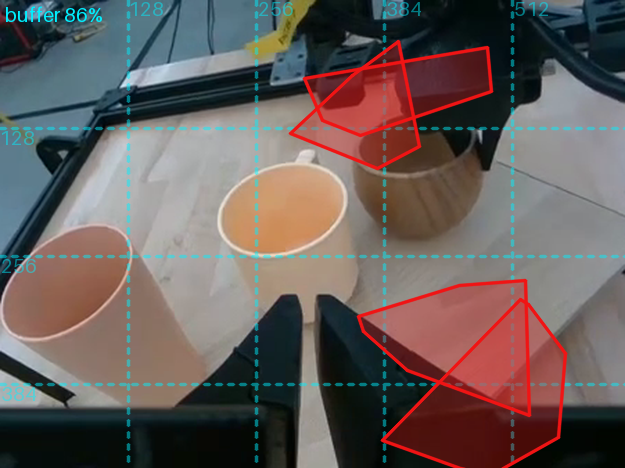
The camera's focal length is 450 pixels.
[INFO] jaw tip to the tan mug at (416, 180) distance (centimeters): 22.2
